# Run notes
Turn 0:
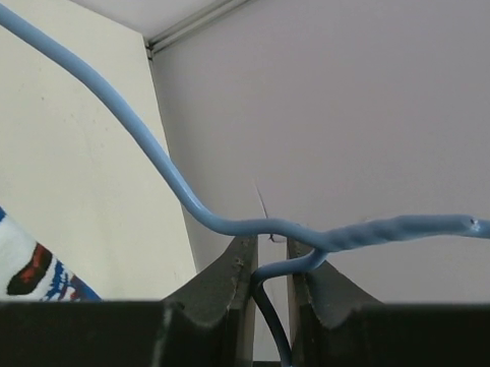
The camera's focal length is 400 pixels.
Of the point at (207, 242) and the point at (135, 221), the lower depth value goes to the point at (135, 221).
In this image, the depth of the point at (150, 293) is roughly 0.761 metres.
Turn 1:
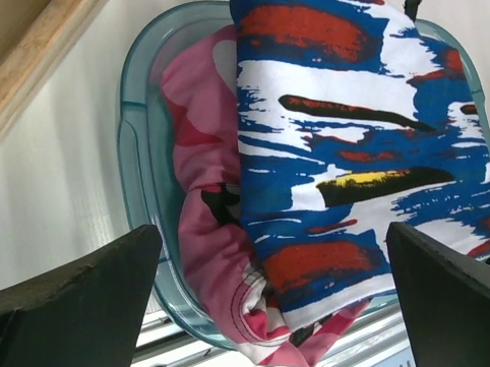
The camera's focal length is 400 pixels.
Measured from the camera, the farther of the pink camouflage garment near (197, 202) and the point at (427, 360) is the pink camouflage garment near (197, 202).
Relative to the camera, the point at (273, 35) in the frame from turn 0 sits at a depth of 0.873 metres.
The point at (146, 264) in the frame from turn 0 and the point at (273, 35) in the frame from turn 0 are 0.551 metres apart.
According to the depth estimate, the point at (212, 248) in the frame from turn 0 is 0.938 metres from the camera.
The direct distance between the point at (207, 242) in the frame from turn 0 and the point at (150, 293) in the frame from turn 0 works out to 0.215 metres.
